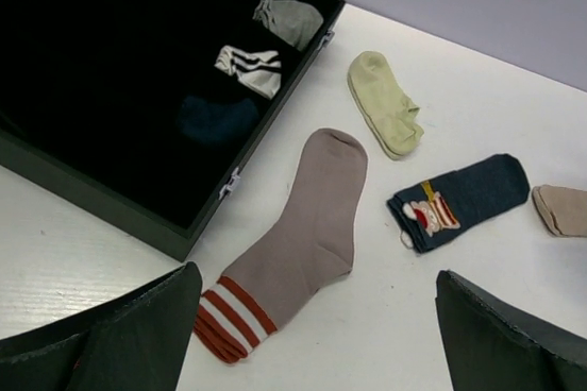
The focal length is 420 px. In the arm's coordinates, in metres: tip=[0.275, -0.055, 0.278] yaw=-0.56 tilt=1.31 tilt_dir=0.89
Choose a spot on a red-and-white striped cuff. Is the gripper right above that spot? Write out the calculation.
Red-and-white striped cuff: pixel (232, 325)
Where the gripper would land: (210, 350)
Error right in the picture: about 0.017 m
Error up in the picture: about 0.024 m
Picture right, in the arm's axes = (cos(yaw), sin(yaw)) = (cos(-0.56), sin(-0.56)) = (0.847, -0.531)
Picture up, in the arm's axes = (-sin(yaw), cos(yaw)) = (0.531, 0.847)
Move = error right * picture right + error up * picture up = 0.017 * (0.847, -0.531) + 0.024 * (0.531, 0.847) = (0.027, 0.011) m
Target = tip + move = (0.275, -0.055) + (0.027, 0.011) = (0.302, -0.044) m
Distance to move = sqrt(0.027^2 + 0.011^2) = 0.029 m
Lined up (within 0.02 m)? 0.029 >= 0.02, so no
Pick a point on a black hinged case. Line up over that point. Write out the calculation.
Black hinged case: pixel (120, 116)
Where the gripper would land: (210, 350)
Error right in the picture: about -0.109 m
Error up in the picture: about 0.195 m
Picture right, in the arm's axes = (cos(yaw), sin(yaw)) = (cos(-0.56), sin(-0.56)) = (0.847, -0.531)
Picture up, in the arm's axes = (-sin(yaw), cos(yaw)) = (0.531, 0.847)
Move = error right * picture right + error up * picture up = -0.109 * (0.847, -0.531) + 0.195 * (0.531, 0.847) = (0.011, 0.223) m
Target = tip + move = (0.275, -0.055) + (0.011, 0.223) = (0.286, 0.168) m
Distance to move = sqrt(0.011^2 + 0.223^2) = 0.223 m
Lined up before moving (within 0.02 m)? 0.223 >= 0.02, so no
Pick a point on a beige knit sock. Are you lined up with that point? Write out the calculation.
Beige knit sock: pixel (305, 251)
Where the gripper would land: (210, 350)
Error right in the picture: about 0.085 m
Error up in the picture: about 0.106 m
Picture right, in the arm's axes = (cos(yaw), sin(yaw)) = (cos(-0.56), sin(-0.56)) = (0.847, -0.531)
Picture up, in the arm's axes = (-sin(yaw), cos(yaw)) = (0.531, 0.847)
Move = error right * picture right + error up * picture up = 0.085 * (0.847, -0.531) + 0.106 * (0.531, 0.847) = (0.128, 0.045) m
Target = tip + move = (0.275, -0.055) + (0.128, 0.045) = (0.403, -0.010) m
Distance to move = sqrt(0.128^2 + 0.045^2) = 0.136 m
Lined up (within 0.02 m)? 0.136 >= 0.02, so no
